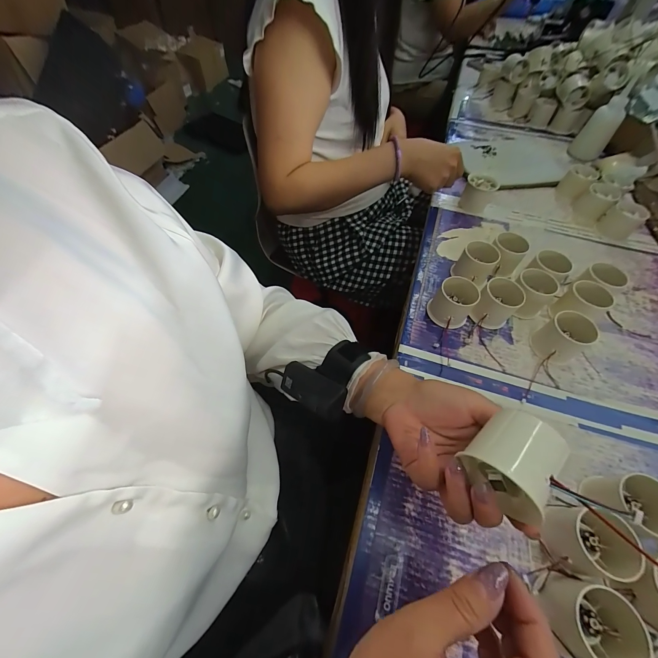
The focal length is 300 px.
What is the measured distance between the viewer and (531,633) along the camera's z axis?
0.487 ft

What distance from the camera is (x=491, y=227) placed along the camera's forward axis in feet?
1.804

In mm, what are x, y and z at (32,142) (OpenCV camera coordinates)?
(-163, -103, 163)

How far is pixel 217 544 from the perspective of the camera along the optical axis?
23.2 cm

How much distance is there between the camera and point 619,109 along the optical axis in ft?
2.025

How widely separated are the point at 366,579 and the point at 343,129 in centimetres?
62.6

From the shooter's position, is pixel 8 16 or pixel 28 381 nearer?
pixel 28 381

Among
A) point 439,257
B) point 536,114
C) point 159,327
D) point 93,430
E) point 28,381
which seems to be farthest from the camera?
point 536,114

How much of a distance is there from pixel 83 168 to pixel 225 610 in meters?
0.375

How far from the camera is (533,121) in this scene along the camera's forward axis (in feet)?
2.496

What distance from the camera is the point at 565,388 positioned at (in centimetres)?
37.3

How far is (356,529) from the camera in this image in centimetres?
28.7

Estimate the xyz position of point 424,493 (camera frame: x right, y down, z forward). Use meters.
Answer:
(0.098, 0.170, 0.305)

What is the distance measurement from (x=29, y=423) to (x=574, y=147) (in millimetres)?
1019

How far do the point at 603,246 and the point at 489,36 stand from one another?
121.4cm

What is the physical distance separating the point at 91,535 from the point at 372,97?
0.642m

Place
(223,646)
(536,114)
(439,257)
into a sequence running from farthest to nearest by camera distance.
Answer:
1. (536,114)
2. (439,257)
3. (223,646)

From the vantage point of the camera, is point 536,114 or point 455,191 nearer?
point 455,191

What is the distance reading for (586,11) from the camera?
1.011 m

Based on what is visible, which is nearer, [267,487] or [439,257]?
[267,487]

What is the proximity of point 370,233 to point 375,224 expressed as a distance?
31mm

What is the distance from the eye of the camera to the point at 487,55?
3.490 feet

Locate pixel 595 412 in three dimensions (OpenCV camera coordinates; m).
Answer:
(0.320, 0.100, 0.355)
